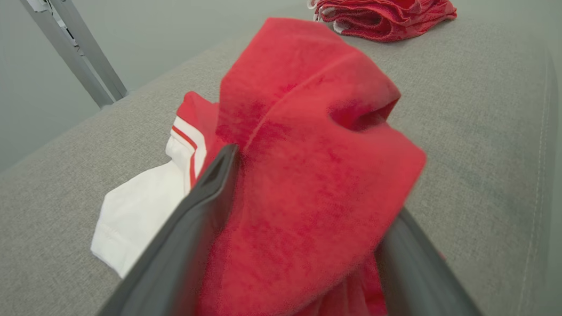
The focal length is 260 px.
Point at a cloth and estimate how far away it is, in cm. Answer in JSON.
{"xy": [383, 18], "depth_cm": 32.0}
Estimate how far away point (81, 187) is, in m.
0.23
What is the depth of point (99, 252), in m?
0.17
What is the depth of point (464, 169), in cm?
19.9
